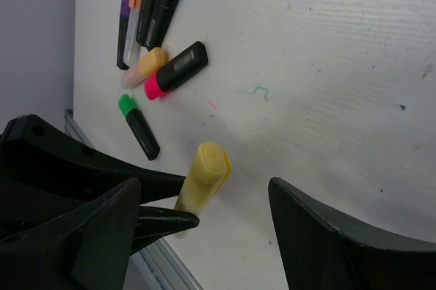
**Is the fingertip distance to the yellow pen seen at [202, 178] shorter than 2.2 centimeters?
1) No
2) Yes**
2

